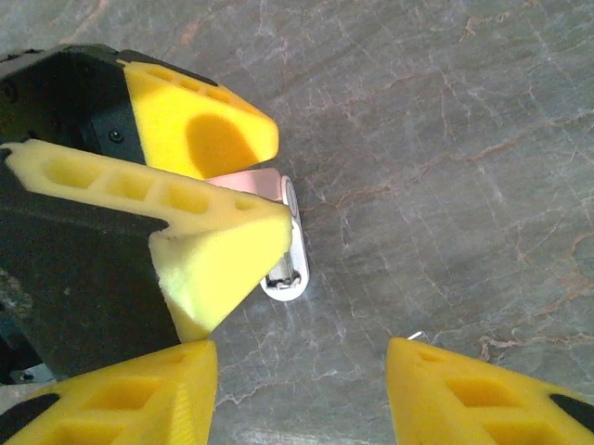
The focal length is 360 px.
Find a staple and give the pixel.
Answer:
(418, 336)

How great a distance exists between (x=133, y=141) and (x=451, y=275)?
15.6 cm

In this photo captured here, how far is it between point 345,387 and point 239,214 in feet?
0.461

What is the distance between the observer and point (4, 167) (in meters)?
0.069

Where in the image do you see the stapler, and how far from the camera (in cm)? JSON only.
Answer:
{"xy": [290, 267], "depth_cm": 20.5}

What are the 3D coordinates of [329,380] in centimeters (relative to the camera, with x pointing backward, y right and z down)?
(-19.1, 1.5, 8.5)

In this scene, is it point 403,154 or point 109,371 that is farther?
point 403,154

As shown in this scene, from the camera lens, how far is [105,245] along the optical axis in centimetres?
6.7

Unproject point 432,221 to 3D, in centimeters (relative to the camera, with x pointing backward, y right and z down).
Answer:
(-18.3, 6.6, 0.1)

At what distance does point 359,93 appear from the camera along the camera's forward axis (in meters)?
0.209

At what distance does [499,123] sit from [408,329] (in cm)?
11.1

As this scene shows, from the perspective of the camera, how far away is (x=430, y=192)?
0.610ft

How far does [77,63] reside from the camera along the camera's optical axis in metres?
0.131

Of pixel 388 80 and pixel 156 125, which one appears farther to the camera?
pixel 388 80

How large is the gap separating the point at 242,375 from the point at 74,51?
17.9 cm

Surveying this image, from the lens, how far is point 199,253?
7.5cm

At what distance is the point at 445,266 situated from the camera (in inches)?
7.00

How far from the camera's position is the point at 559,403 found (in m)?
0.061

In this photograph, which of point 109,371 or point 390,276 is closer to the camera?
point 109,371
